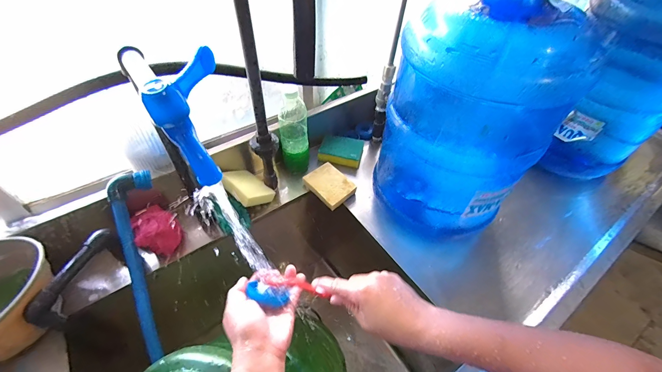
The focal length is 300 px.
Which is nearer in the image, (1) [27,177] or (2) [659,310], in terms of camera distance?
(1) [27,177]

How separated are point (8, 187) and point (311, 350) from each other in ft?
2.096

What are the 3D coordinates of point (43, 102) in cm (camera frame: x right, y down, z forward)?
(-54.5, -15.8, 56.7)

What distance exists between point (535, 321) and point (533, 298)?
41 mm

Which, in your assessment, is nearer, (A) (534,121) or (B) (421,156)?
(A) (534,121)

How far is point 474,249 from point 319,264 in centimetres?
48.8

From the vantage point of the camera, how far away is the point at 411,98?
424mm

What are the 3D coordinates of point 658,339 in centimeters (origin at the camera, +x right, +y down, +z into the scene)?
(138.6, 65.2, 126.4)

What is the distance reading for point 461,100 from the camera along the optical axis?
0.359 metres

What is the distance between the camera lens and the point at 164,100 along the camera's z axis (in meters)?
0.224

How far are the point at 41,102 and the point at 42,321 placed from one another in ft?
1.314

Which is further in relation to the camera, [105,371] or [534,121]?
[105,371]

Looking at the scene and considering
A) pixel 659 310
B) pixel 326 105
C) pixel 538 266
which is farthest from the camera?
pixel 659 310

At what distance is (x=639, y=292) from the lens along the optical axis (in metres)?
1.403

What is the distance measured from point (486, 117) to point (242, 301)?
0.364 m

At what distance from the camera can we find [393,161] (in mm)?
525

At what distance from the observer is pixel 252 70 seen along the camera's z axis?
44.5 centimetres

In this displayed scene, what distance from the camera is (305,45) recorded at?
25.5 centimetres

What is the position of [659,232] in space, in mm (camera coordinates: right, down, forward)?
(1592, 227, 1445)

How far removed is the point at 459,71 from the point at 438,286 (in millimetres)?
375

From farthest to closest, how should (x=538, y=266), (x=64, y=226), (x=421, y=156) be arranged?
(x=538, y=266)
(x=64, y=226)
(x=421, y=156)

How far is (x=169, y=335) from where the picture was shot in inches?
26.09

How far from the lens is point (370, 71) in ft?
2.887
